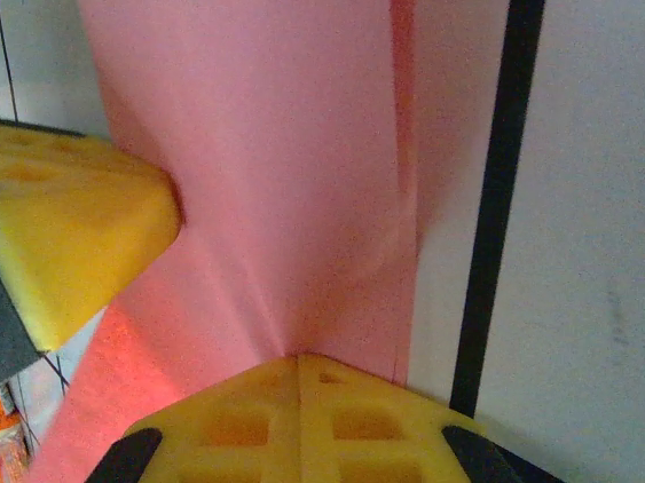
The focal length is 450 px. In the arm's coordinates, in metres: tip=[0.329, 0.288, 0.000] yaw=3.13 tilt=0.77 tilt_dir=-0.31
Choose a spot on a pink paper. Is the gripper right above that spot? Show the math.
Pink paper: pixel (248, 62)
Where the gripper would land: (299, 380)
Gap right in the image ≈ -0.008 m
Gap up in the image ≈ 0.063 m
Image right, in the arm's axes = (cos(yaw), sin(yaw)) = (cos(3.13), sin(3.13)) = (-1.000, 0.012)
Image up, in the arm's axes = (-sin(yaw), cos(yaw)) = (-0.012, -1.000)
Move = gap right · image right + gap up · image up = -0.008 · (-1.000, 0.012) + 0.063 · (-0.012, -1.000) = (0.007, -0.063) m
Goal = tip + move = (0.329, 0.288) + (0.007, -0.063) = (0.336, 0.225) m
Distance to move = √(0.007² + (-0.063)²) = 0.063 m
Lined up (within 0.02 m)? 0.063 ≥ 0.02, so no
